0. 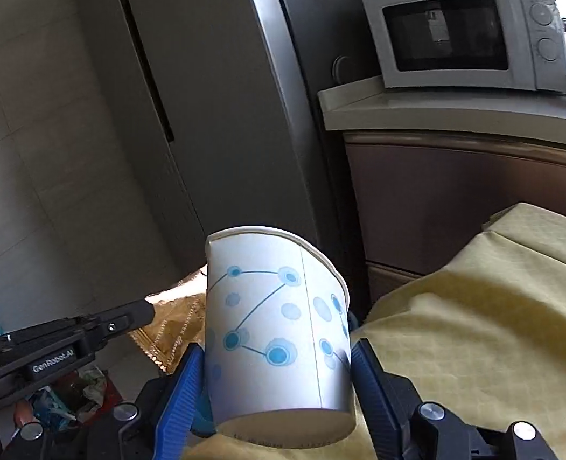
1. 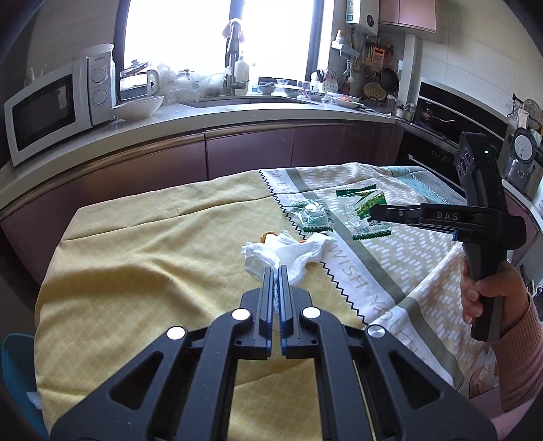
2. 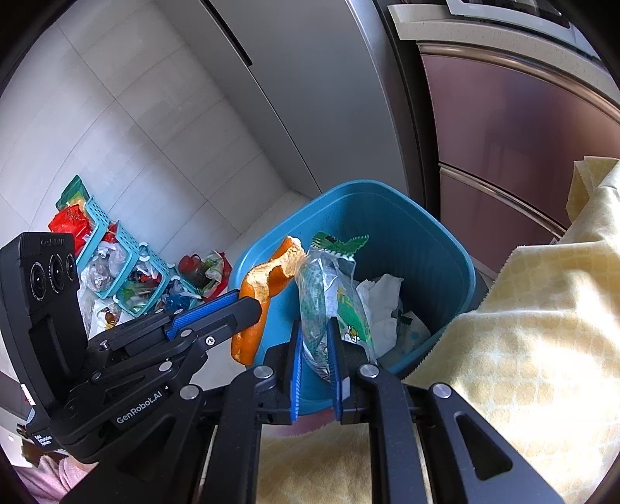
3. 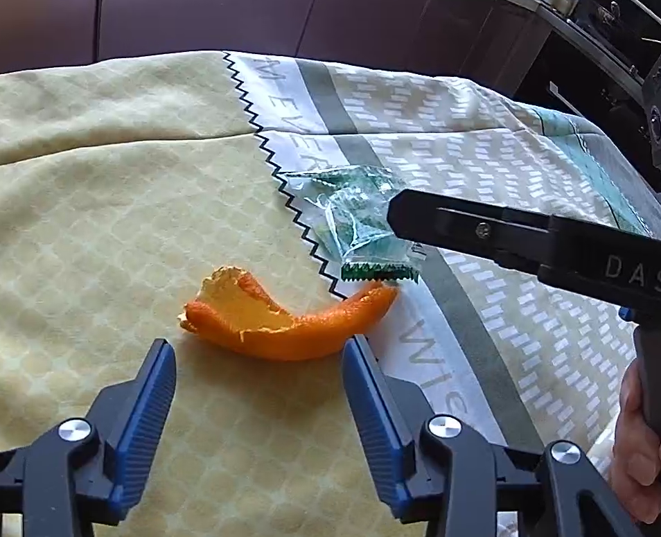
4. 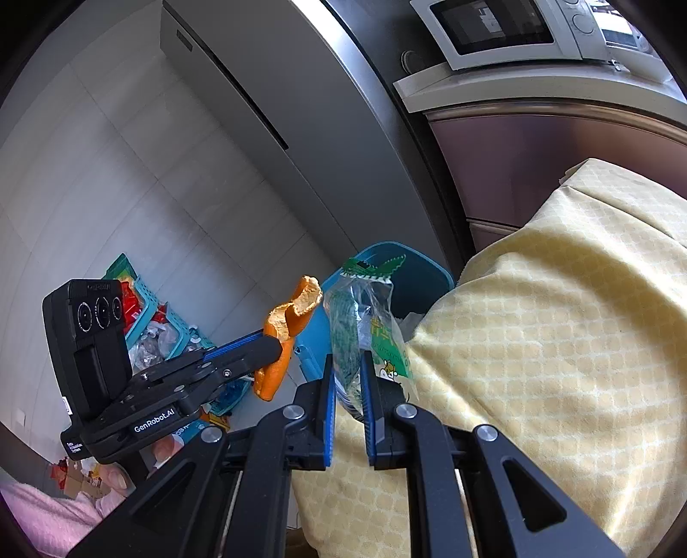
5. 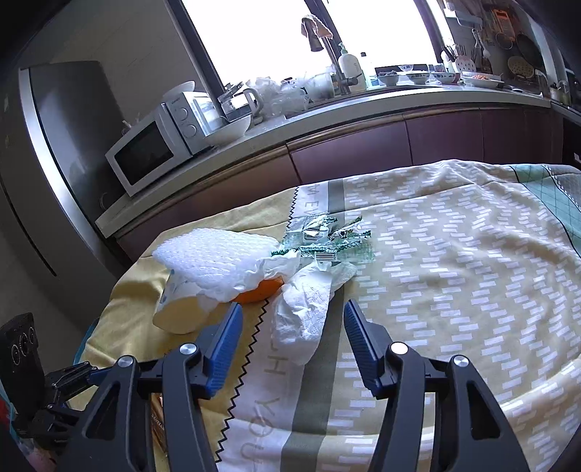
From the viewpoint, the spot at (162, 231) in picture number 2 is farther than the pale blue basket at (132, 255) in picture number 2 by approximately 25.6cm.
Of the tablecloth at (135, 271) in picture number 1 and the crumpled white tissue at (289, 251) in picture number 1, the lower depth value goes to the crumpled white tissue.
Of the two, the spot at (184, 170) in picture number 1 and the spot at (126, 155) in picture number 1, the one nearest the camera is the spot at (126, 155) in picture number 1.
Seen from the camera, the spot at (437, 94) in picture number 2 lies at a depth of 34.8cm.
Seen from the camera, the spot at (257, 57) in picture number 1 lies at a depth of 103.8cm.
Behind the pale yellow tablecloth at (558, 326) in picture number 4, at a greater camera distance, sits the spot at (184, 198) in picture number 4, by 92.3cm.
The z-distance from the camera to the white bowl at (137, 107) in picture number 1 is 45.3cm.
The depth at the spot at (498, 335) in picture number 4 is 14.7cm.
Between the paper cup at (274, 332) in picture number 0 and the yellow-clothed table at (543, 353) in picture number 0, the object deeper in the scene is the yellow-clothed table.
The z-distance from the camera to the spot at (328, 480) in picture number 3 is 13.4cm.
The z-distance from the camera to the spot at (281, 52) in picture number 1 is 113.5cm.
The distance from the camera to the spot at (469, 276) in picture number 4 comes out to 21.2cm.
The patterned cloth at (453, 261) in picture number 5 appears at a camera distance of 15.4cm.
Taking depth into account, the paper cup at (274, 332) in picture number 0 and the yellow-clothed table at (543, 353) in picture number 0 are 19.4cm apart.
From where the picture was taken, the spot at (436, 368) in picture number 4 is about 15.8cm away.
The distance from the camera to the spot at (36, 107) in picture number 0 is 96.2cm.
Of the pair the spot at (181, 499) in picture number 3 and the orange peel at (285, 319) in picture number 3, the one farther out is the orange peel at (285, 319) in picture number 3.
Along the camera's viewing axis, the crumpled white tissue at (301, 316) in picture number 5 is 13.5cm out.
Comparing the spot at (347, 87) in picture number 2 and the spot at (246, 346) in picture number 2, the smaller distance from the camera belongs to the spot at (246, 346) in picture number 2.
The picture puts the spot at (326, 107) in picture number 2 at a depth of 53.4cm.
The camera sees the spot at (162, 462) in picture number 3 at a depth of 11.6cm.
